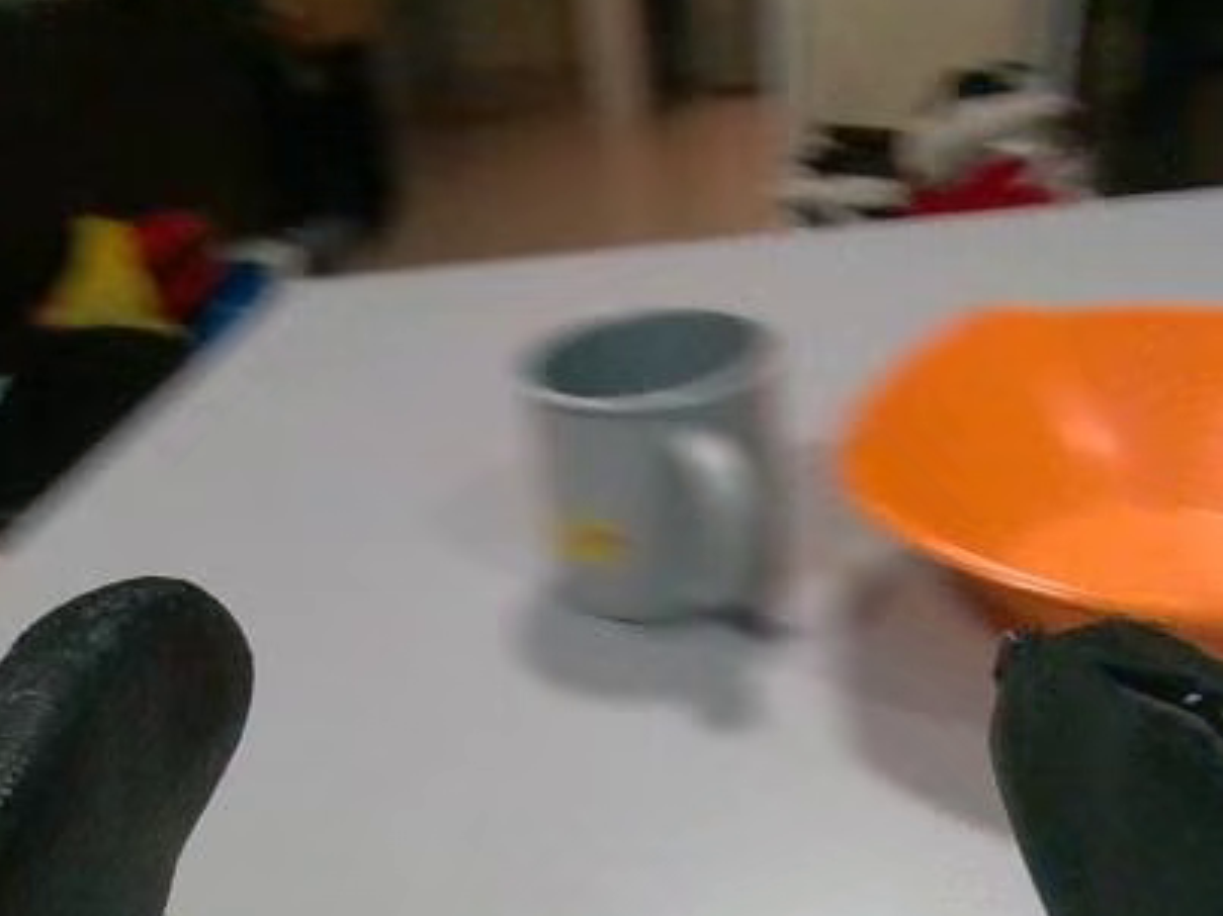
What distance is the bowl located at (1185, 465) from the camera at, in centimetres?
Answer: 39.4
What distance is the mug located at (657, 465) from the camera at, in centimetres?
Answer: 36.0
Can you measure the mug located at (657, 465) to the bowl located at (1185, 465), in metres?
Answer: 0.177
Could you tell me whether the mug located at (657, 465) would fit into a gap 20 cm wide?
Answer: Yes
